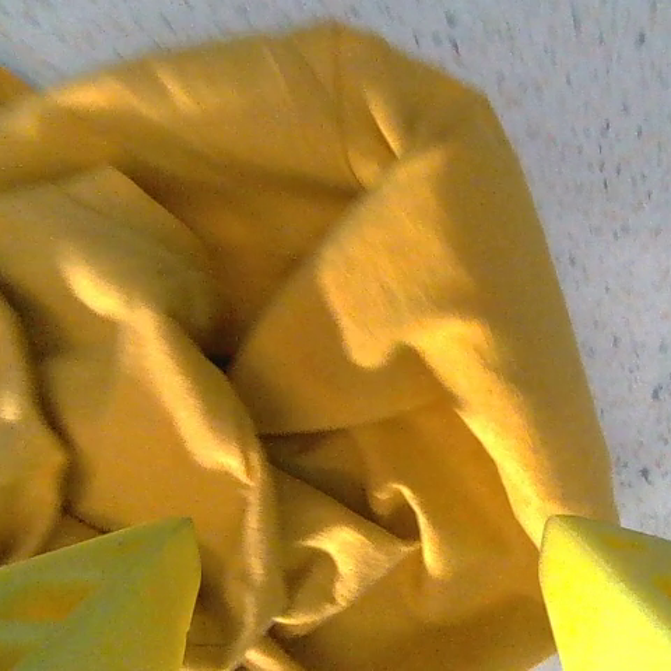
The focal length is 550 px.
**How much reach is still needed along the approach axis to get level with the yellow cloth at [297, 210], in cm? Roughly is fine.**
9 cm

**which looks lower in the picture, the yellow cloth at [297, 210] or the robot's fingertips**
the robot's fingertips

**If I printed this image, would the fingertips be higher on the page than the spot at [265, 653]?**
yes

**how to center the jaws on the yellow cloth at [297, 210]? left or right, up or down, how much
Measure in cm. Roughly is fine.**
2 cm left / 4 cm up

